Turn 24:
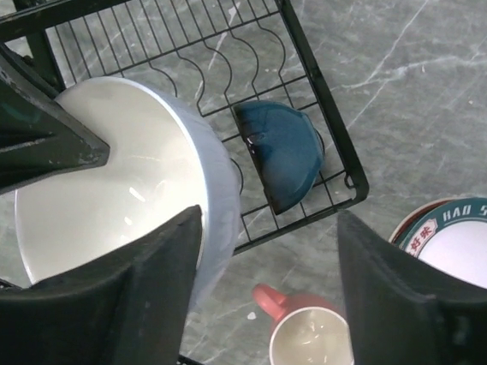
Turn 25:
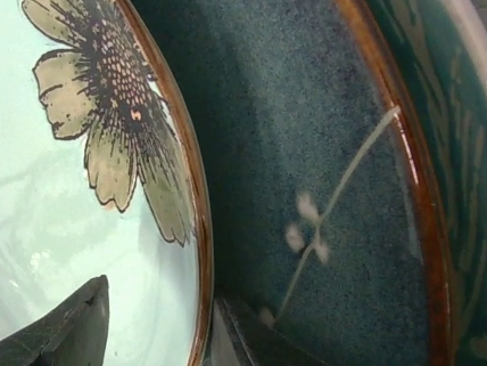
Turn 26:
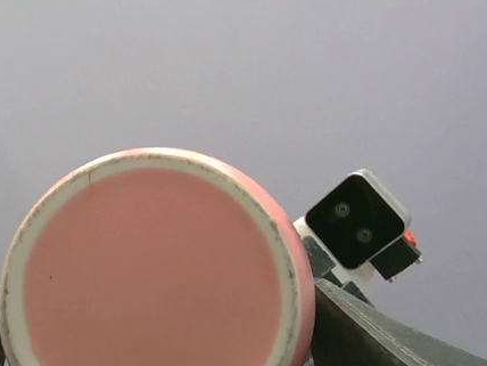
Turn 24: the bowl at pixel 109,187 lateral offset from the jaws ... Left 9.2 centimetres
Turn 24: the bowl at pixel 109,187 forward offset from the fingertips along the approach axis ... 4.4 centimetres
